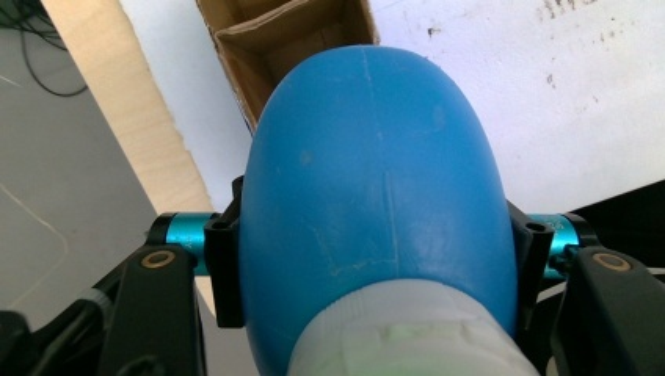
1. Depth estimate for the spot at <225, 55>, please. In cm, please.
about 21.5 cm
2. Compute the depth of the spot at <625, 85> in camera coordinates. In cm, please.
about 37.6 cm
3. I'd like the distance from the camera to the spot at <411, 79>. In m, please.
about 0.083 m
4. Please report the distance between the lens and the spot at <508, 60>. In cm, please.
about 37.1 cm
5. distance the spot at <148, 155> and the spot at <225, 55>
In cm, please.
about 25.9 cm
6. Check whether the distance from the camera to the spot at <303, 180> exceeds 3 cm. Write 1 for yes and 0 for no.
1
